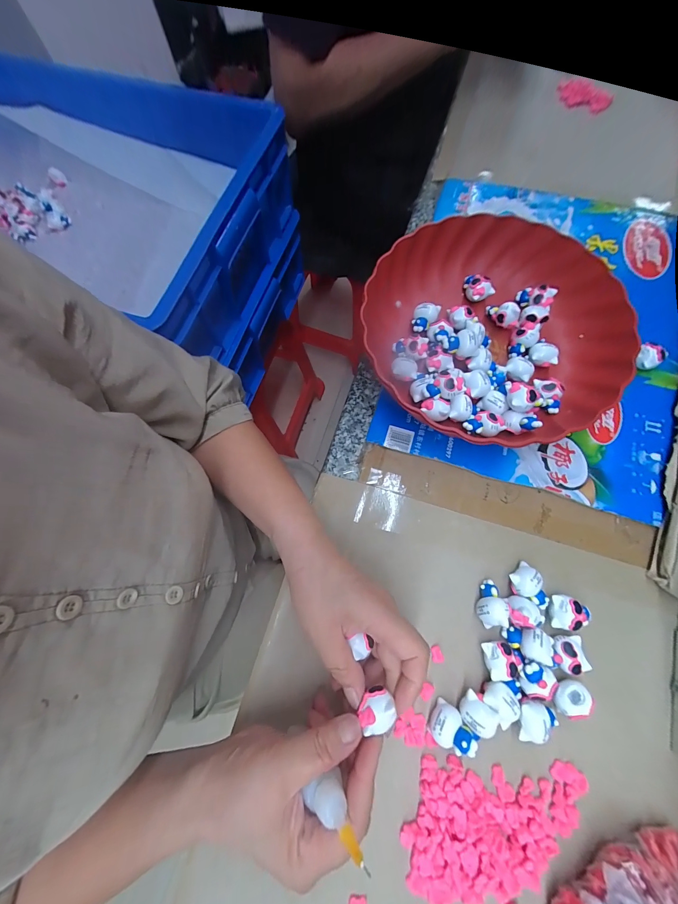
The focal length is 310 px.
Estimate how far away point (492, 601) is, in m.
0.24
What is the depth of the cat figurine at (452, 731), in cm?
22.8
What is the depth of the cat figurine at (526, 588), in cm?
25.7
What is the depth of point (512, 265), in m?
0.28
